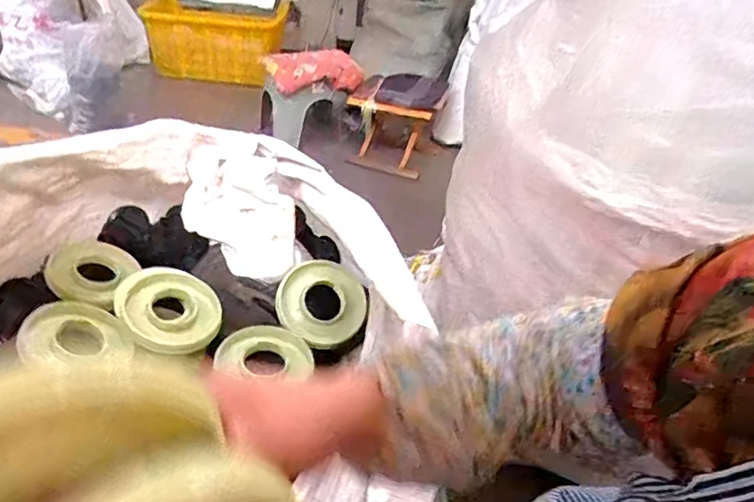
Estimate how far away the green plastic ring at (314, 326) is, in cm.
81.1
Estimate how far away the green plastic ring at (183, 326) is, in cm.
77.1
